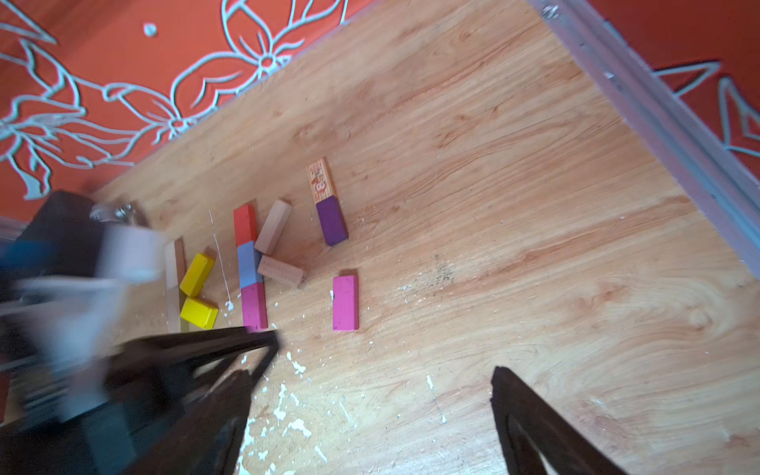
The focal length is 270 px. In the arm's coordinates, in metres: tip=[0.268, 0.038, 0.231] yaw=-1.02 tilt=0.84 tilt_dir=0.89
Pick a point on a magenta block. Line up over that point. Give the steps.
Magenta block: at (254, 305)
Going straight down, the gripper lands at: (444, 343)
Error right in the picture ≈ -0.251 m
Error up in the picture ≈ 0.040 m
Picture right, in the arm's axes = (cos(yaw), sin(yaw)) = (cos(-1.02), sin(-1.02)) = (0.523, -0.852)
Picture up, in the arm's axes = (-sin(yaw), cos(yaw)) = (0.852, 0.523)
Move = error right · picture right + error up · picture up = -0.251 · (0.523, -0.852) + 0.040 · (0.852, 0.523) = (-0.097, 0.235) m
New position = tip + move = (0.268, 0.038) + (-0.097, 0.235) = (0.171, 0.273) m
Distance to move = √((-0.097)² + 0.235²) = 0.254 m
Lined up before moving (within 0.02 m)? 0.254 ≥ 0.02, so no
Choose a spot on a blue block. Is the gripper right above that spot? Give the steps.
Blue block: at (250, 266)
Going straight down, the gripper lands at: (444, 343)
Error right in the picture ≈ -0.267 m
Error up in the picture ≈ 0.093 m
Picture right, in the arm's axes = (cos(yaw), sin(yaw)) = (cos(-1.02), sin(-1.02)) = (0.523, -0.852)
Picture up, in the arm's axes = (-sin(yaw), cos(yaw)) = (0.852, 0.523)
Move = error right · picture right + error up · picture up = -0.267 · (0.523, -0.852) + 0.093 · (0.852, 0.523) = (-0.060, 0.276) m
New position = tip + move = (0.268, 0.038) + (-0.060, 0.276) = (0.208, 0.314) m
Distance to move = √((-0.060)² + 0.276²) = 0.282 m
Lined up (within 0.02 m)? 0.282 ≥ 0.02, so no
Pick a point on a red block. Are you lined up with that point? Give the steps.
Red block: at (244, 224)
Going straight down, the gripper lands at: (444, 343)
Error right in the picture ≈ -0.289 m
Error up in the picture ≈ 0.155 m
Picture right, in the arm's axes = (cos(yaw), sin(yaw)) = (cos(-1.02), sin(-1.02)) = (0.523, -0.852)
Picture up, in the arm's axes = (-sin(yaw), cos(yaw)) = (0.852, 0.523)
Move = error right · picture right + error up · picture up = -0.289 · (0.523, -0.852) + 0.155 · (0.852, 0.523) = (-0.019, 0.327) m
New position = tip + move = (0.268, 0.038) + (-0.019, 0.327) = (0.249, 0.365) m
Distance to move = √((-0.019)² + 0.327²) = 0.328 m
Lined up (within 0.02 m)? 0.328 ≥ 0.02, so no
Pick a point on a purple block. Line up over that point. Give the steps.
Purple block: at (333, 220)
Going straight down, the gripper lands at: (444, 343)
Error right in the picture ≈ -0.134 m
Error up in the picture ≈ 0.143 m
Picture right, in the arm's axes = (cos(yaw), sin(yaw)) = (cos(-1.02), sin(-1.02)) = (0.523, -0.852)
Picture up, in the arm's axes = (-sin(yaw), cos(yaw)) = (0.852, 0.523)
Move = error right · picture right + error up · picture up = -0.134 · (0.523, -0.852) + 0.143 · (0.852, 0.523) = (0.052, 0.189) m
New position = tip + move = (0.268, 0.038) + (0.052, 0.189) = (0.320, 0.227) m
Distance to move = √(0.052² + 0.189²) = 0.196 m
Lined up before moving (within 0.02 m)? 0.196 ≥ 0.02, so no
